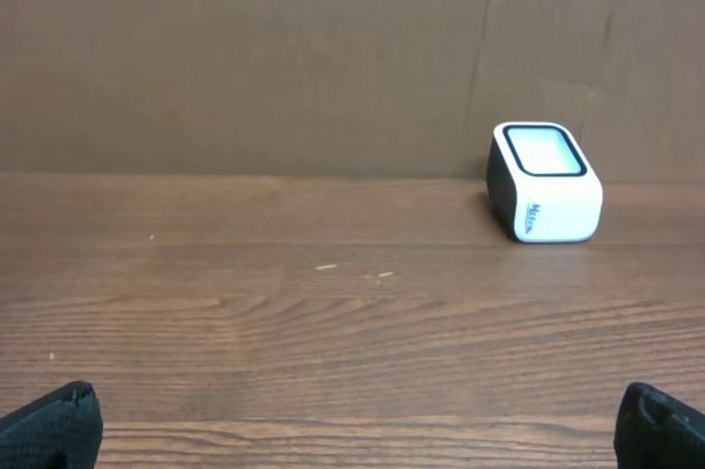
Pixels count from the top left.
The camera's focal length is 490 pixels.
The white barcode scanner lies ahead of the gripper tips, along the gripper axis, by 384 millimetres.
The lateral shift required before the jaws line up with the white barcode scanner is 185 millimetres right.
